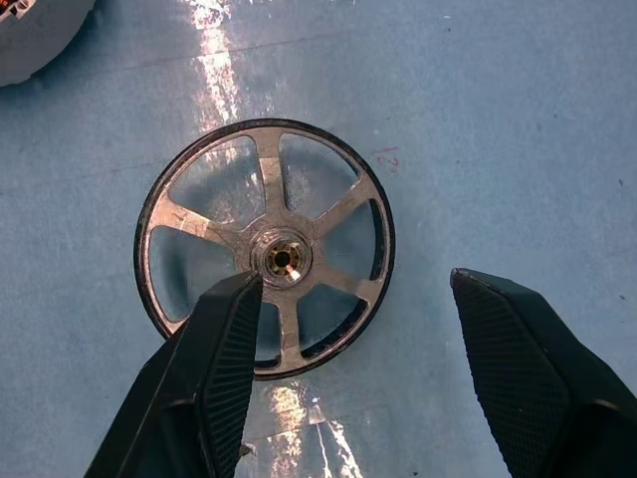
[request] What's the camera's distance to the surface at (603, 189)?
(A) 6.6 in
(B) 3.7 in
[reply] A
[request] please estimate depth for the surface at (35, 290)
(A) 5.6 in
(B) 0.7 in
(C) 2.9 in
(D) 1.5 in
[reply] A
[request] What's the z-distance of the surface at (403, 271) from the camera?
(A) 6.0 in
(B) 3.8 in
[reply] A
[request] Does the gap between the lens and the surface at (278, 390) exceed 10 in?
(A) Yes
(B) No
[reply] B
[request] distance camera the surface at (265, 461)
(A) 5.9 in
(B) 4.0 in
(C) 2.7 in
(D) 1.8 in
[reply] A
[request] What distance is the surface at (264, 446) from the camera at?
(A) 2.2 in
(B) 5.9 in
(C) 1.4 in
(D) 3.6 in
[reply] B
[request] What's the as-the-crow-flies distance from the surface at (264, 446) to the surface at (278, 390)?
(A) 1.3 in
(B) 0.9 in
[reply] B
